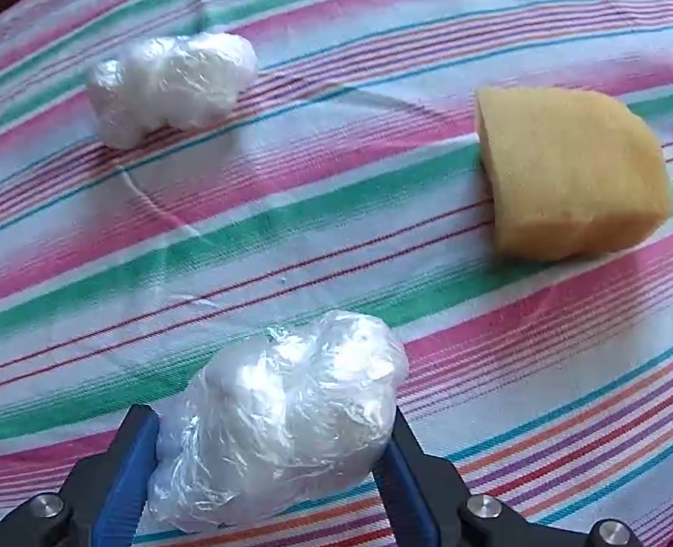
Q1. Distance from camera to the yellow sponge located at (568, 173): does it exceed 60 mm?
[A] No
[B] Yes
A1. [B]

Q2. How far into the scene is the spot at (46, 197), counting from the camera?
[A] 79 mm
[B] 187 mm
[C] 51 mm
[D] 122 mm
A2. [B]

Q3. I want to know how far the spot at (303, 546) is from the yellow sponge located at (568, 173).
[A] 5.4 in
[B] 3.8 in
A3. [A]

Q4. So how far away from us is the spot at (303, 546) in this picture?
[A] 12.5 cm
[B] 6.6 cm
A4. [A]

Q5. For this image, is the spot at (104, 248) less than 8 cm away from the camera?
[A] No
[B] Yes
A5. [A]

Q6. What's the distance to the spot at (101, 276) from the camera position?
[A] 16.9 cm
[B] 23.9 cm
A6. [A]

